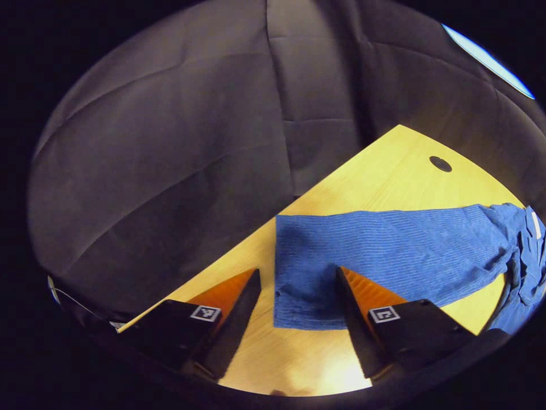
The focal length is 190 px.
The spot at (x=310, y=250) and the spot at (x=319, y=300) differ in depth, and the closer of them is the spot at (x=319, y=300).
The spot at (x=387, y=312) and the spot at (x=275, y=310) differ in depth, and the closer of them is the spot at (x=387, y=312).
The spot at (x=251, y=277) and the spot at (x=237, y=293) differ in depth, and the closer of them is the spot at (x=237, y=293).
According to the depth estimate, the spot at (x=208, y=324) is 0.063 m from the camera.
